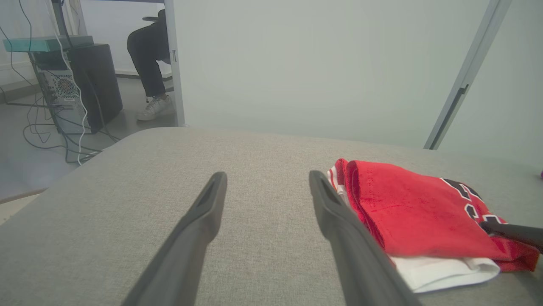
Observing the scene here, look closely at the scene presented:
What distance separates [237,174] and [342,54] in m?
0.59

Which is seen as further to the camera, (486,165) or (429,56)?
(429,56)

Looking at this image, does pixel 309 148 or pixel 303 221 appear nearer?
pixel 303 221

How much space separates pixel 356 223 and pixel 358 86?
2.521 ft

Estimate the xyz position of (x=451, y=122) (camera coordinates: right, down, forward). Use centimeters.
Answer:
(68.4, -15.6, 78.2)

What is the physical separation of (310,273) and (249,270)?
0.195 feet

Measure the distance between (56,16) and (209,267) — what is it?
189.3cm

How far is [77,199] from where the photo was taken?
25.9 cm

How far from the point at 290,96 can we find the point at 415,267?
26.08 inches

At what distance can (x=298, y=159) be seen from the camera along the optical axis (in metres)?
0.38

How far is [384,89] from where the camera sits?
0.73 metres

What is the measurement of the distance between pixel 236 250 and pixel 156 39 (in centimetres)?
169.0

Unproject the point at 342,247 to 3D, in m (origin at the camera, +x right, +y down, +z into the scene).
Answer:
(0.023, 0.028, 0.068)

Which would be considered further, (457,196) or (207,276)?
(457,196)

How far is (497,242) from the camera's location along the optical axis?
23.1 cm

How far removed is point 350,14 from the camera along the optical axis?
0.62 metres

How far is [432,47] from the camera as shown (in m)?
0.66

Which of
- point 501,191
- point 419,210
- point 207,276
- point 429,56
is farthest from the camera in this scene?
point 429,56

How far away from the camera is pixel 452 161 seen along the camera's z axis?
17.93 inches

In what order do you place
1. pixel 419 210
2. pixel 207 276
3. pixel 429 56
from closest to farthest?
pixel 207 276, pixel 419 210, pixel 429 56

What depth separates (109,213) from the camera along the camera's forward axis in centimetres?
24.0

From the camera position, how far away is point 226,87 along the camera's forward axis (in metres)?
0.75

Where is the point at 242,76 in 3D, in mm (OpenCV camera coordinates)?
(-112, -304, 730)
